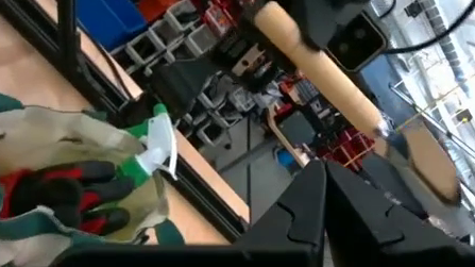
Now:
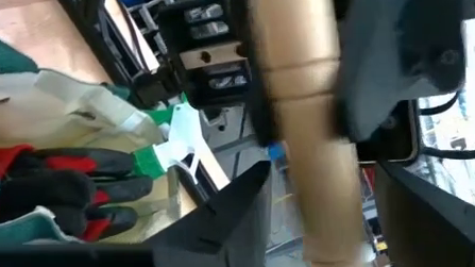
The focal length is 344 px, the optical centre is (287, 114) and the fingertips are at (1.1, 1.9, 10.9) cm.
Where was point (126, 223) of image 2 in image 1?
[121, 221]
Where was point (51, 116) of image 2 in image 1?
[44, 145]
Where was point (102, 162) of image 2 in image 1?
[89, 169]
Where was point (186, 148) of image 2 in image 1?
[164, 152]
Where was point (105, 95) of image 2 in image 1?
[85, 119]
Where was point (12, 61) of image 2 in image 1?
[2, 103]
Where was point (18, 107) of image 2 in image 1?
[14, 141]
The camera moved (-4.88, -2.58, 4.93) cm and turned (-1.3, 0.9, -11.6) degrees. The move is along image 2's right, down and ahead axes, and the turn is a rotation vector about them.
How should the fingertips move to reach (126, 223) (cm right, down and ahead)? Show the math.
In image 1: (121, 221)
Lens distortion: small
Corrected for the turn = (121, 221) rotated by (1.3, -0.9, 11.6) degrees = (98, 177)
Parallax in y = 177 - 223 = -46 px
Pixels from centre = 177 - 114 = 63 px
Depth = (focal length * move down - pixels from centre * move ahead) / parallax = (344 * (-2.58) - 63 * 4.93) / (-46) = (-887.52 - 310.59) / (-46) = -1198.11 / (-46) = 26.0 cm
Right of the camera ~ -12.3 cm
Down from the camera ~ 8.4 cm
Offset = (right, down, depth) - fingertips = (-12.3, 8.4, 26.0) - (1.1, 1.9, 10.9) = (-13.4, 6.5, 15.1) cm
If I closed now, would that point be between the fingertips? no
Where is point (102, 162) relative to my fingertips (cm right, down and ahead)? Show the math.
In image 1: (89, 169)
Lens distortion: small
Corrected for the turn = (89, 169) rotated by (1.3, -0.9, 11.6) degrees = (76, 120)
Parallax in y = 120 - 162 = -42 px
Pixels from centre = 120 - 114 = 6 px
Depth = (focal length * move down - pixels from centre * move ahead) / parallax = (344 * (-2.58) - 6 * 4.93) / (-42) = (-887.52 - 29.58) / (-42) = -917.1 / (-42) = 21.8 cm
Right of the camera = (x - centre x) * depth / focal length = (102 - 287) * 21.8 / 344 = -11.7 cm
Down from the camera = (y - centre y) * depth / focal length = (162 - 114) * 21.8 / 344 = 3.0 cm
Offset = (right, down, depth) - fingertips = (-11.7, 3.0, 21.8) - (1.1, 1.9, 10.9) = (-12.8, 1.1, 10.9) cm
If I closed now, would that point be between the fingertips? no
